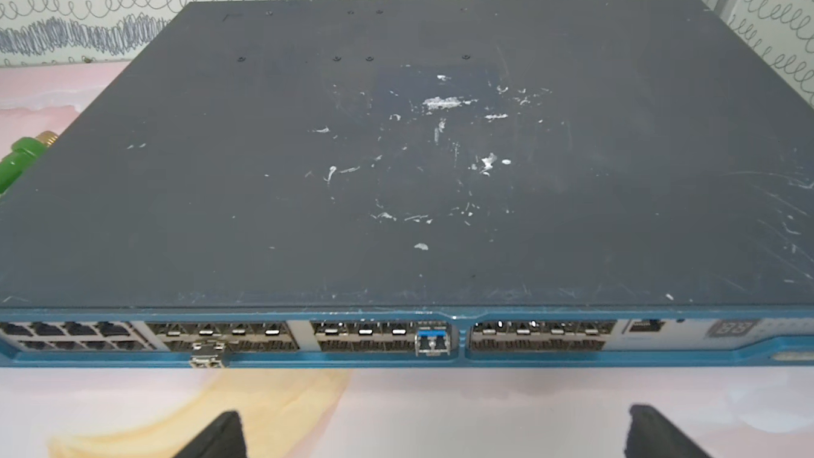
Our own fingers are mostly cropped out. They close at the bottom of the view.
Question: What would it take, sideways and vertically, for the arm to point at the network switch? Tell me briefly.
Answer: 0.7 centimeters to the left and 0.9 centimeters up, roughly.

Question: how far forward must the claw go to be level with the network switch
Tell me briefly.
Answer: Roughly 14.2 centimeters ahead of the tips.

